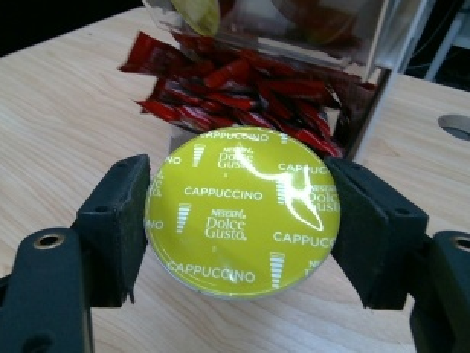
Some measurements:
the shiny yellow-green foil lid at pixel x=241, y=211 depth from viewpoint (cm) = 9.1
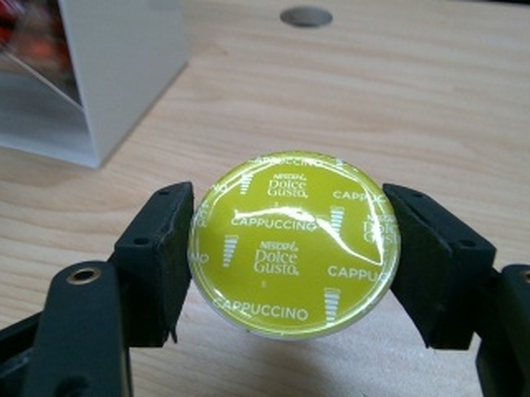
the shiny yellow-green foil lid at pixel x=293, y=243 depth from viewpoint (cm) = 9.0
